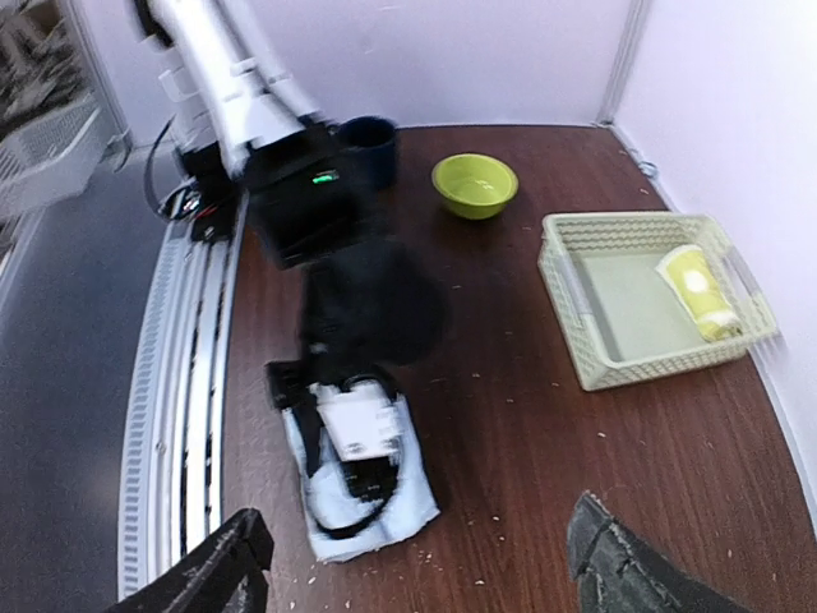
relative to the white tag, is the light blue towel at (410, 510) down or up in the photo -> Down
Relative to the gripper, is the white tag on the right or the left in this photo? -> Left
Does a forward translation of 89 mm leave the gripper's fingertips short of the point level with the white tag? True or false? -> True
